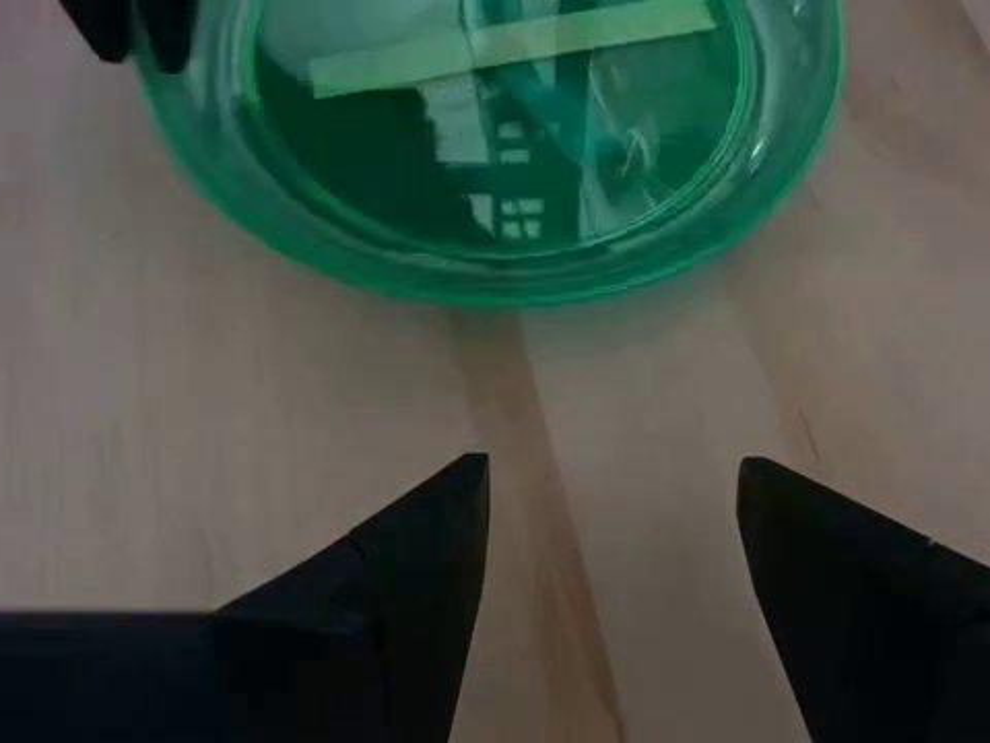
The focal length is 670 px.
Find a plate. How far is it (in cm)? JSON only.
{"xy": [500, 143], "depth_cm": 13.9}
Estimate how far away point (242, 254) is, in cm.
13.5
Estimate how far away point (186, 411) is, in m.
0.124
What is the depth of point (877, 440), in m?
0.132
